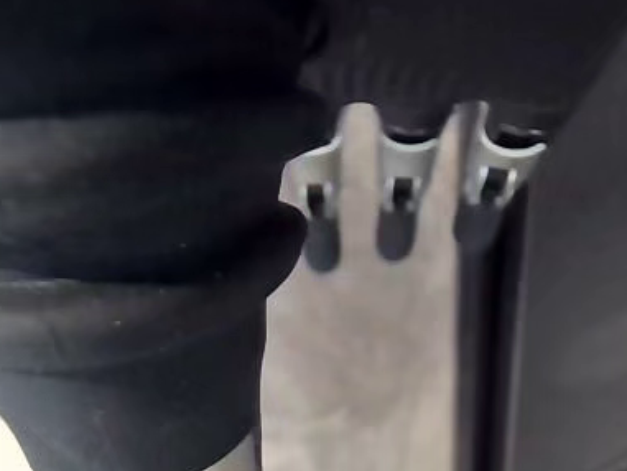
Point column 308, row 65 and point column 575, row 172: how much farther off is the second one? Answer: About 0.188 m
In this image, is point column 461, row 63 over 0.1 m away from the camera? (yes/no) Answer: No
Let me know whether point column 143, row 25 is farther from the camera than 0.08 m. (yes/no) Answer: No
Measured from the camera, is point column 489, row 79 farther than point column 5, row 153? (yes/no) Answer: Yes
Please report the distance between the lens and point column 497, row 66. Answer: About 0.079 m
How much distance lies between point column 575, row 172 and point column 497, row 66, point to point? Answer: About 0.206 m
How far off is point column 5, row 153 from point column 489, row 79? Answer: About 0.068 m
